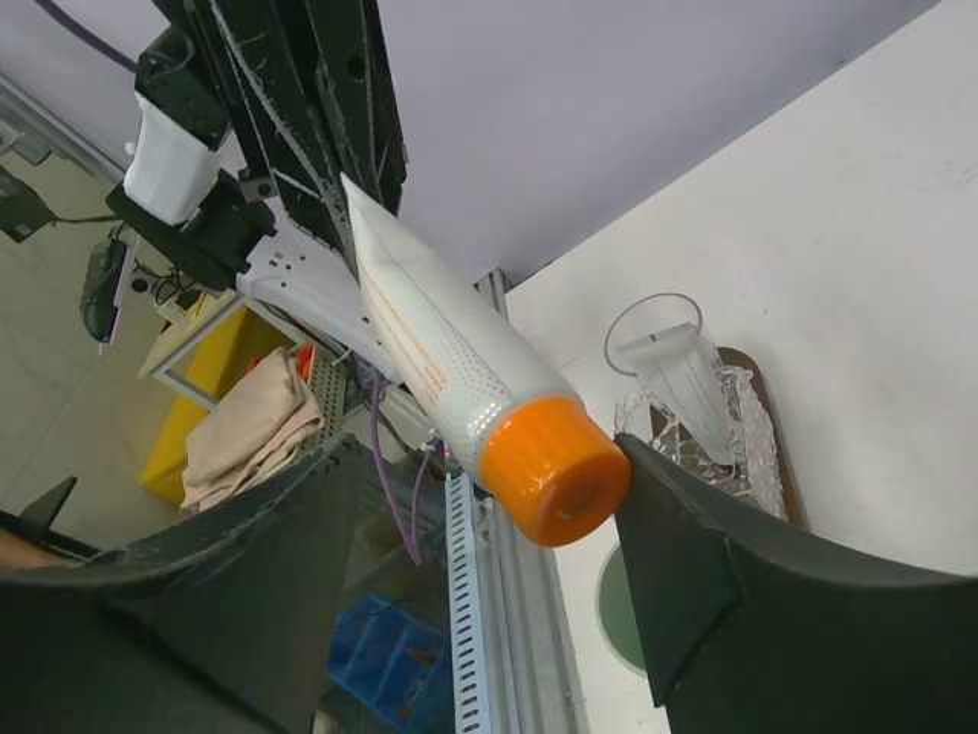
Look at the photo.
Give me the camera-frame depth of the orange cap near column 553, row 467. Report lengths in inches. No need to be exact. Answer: Somewhere near 5 in.
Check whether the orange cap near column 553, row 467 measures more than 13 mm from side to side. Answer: yep
